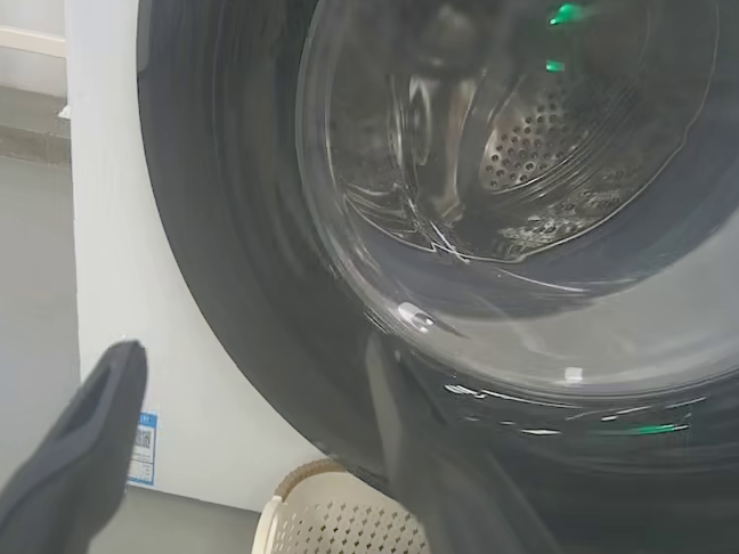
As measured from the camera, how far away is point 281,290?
0.392 m

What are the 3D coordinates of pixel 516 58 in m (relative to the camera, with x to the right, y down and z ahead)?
(0.093, -0.141, 0.380)

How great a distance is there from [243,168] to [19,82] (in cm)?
112.2

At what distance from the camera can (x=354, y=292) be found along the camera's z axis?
420mm

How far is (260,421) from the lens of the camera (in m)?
0.493

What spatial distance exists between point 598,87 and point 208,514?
51.2 cm

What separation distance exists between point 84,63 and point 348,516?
43.1cm

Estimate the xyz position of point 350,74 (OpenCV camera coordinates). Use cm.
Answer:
(-1.2, -12.8, 35.7)

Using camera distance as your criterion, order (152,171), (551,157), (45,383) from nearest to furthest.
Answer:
(152,171)
(551,157)
(45,383)

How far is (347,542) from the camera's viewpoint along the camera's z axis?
1.748ft

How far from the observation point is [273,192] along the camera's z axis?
0.366 metres

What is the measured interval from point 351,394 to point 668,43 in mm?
311

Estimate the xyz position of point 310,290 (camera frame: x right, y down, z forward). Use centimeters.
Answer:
(-4.2, 1.0, 39.9)

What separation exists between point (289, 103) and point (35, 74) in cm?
110.1

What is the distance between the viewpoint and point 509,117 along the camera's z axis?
0.404 meters

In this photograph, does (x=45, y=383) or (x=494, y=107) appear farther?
(x=45, y=383)

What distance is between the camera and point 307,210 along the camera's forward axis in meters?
0.385

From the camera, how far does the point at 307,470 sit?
48.4 cm

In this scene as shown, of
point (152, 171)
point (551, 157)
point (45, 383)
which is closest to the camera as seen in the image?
point (152, 171)

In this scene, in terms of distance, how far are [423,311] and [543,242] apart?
104 mm

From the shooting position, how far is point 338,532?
527 millimetres

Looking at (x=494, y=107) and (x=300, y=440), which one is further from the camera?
(x=300, y=440)

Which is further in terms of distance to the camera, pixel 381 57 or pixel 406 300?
pixel 406 300
